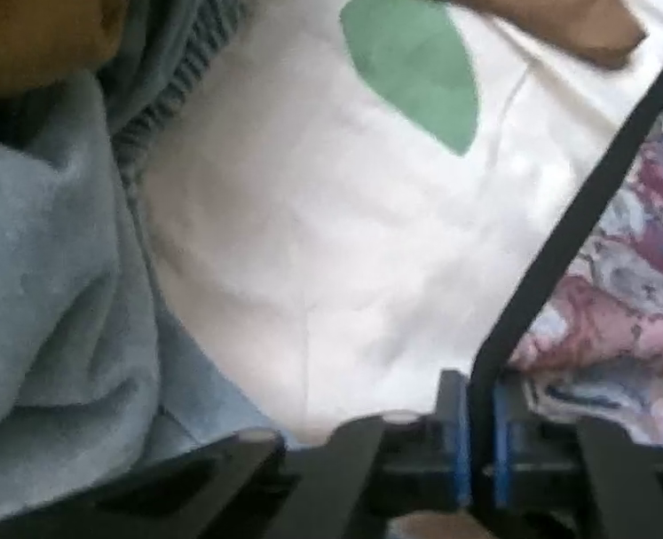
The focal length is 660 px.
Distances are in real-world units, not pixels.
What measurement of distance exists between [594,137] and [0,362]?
21.2 cm

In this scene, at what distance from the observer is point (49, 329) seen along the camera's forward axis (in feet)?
0.402

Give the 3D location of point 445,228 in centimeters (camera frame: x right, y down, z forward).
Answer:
(3.6, -1.3, 20.8)

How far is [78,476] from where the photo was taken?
0.501 ft

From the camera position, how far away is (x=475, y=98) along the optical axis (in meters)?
0.221

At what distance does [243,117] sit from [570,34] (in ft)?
0.418

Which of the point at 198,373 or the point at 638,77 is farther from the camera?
the point at 638,77

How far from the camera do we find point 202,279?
7.78 inches

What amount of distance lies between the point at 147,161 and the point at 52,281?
0.098 m

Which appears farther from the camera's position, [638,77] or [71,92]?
[638,77]

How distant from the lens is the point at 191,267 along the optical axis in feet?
0.650

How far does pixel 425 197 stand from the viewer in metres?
0.209

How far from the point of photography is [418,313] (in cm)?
20.1

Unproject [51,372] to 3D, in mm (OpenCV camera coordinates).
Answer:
(-62, 22, 136)

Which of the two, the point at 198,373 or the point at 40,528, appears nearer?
the point at 40,528

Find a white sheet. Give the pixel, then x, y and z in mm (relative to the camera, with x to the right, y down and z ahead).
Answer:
(345, 244), at (4, -7, 203)

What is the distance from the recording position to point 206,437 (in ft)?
0.579

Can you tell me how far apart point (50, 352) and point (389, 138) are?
12.7 cm
